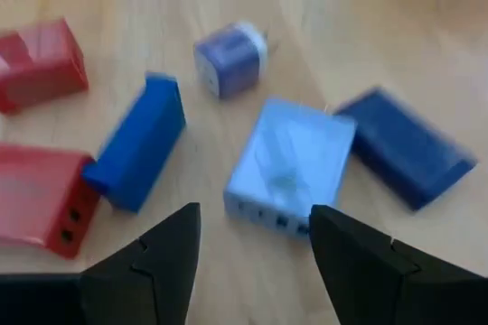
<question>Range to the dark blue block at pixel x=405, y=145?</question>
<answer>Looks like 14.0 cm.</answer>
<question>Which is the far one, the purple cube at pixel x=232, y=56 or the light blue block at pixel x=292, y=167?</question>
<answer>the purple cube</answer>
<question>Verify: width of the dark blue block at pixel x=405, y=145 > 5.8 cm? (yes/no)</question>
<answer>no</answer>
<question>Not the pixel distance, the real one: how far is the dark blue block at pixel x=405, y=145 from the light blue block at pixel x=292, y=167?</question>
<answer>It comes to 6.1 cm.</answer>
